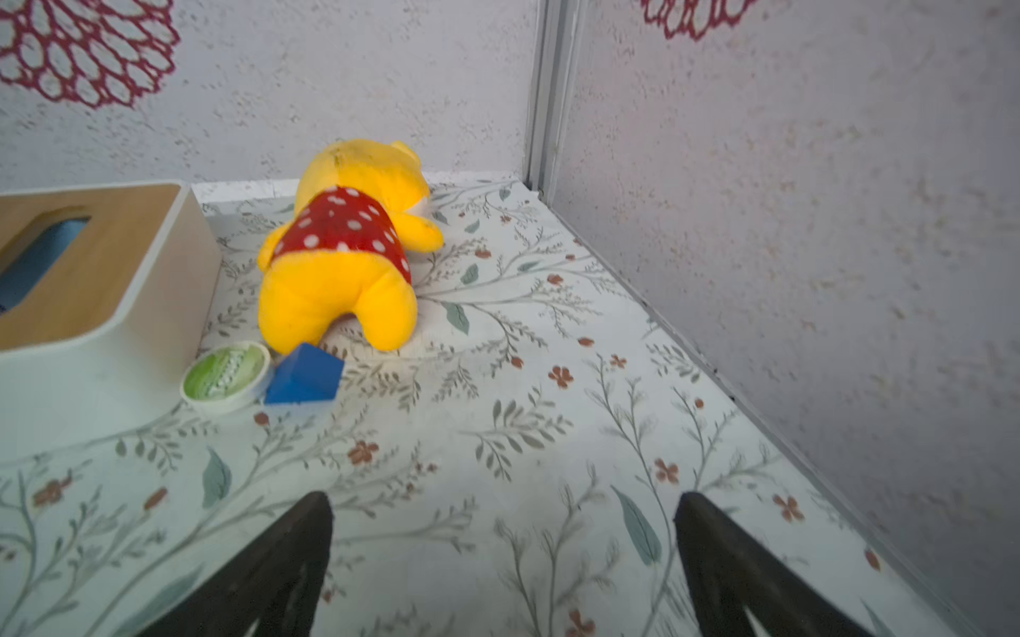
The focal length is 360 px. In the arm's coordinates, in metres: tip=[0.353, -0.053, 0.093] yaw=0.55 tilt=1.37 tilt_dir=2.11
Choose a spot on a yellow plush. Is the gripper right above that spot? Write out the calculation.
Yellow plush: pixel (334, 266)
Where the gripper would land: (497, 618)
Offset right in the image ≈ -0.105 m
Offset up in the image ≈ 0.143 m
Image right, in the arm's axes = (cos(yaw), sin(yaw)) = (cos(0.55), sin(0.55)) = (0.853, 0.523)
Image up, in the arm's axes = (-sin(yaw), cos(yaw)) = (-0.523, 0.853)
Move = offset right × image right + offset up × image up = -0.105 × (0.853, 0.523) + 0.143 × (-0.523, 0.853) = (-0.164, 0.067) m
New position = tip + move = (0.353, -0.053) + (-0.164, 0.067) = (0.189, 0.014) m
Distance to move = √((-0.164)² + 0.067²) = 0.177 m
Lined up (within 0.02 m)? 0.177 ≥ 0.02, so no
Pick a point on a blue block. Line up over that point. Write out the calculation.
Blue block: pixel (306, 381)
Where the gripper would land: (497, 618)
Offset right in the image ≈ -0.119 m
Offset up in the image ≈ 0.101 m
Image right, in the arm's axes = (cos(yaw), sin(yaw)) = (cos(0.55), sin(0.55)) = (0.853, 0.523)
Image up, in the arm's axes = (-sin(yaw), cos(yaw)) = (-0.523, 0.853)
Move = offset right × image right + offset up × image up = -0.119 × (0.853, 0.523) + 0.101 × (-0.523, 0.853) = (-0.154, 0.024) m
New position = tip + move = (0.353, -0.053) + (-0.154, 0.024) = (0.199, -0.029) m
Distance to move = √((-0.154)² + 0.024²) = 0.156 m
Already lined up (within 0.02 m)? 0.156 ≥ 0.02, so no
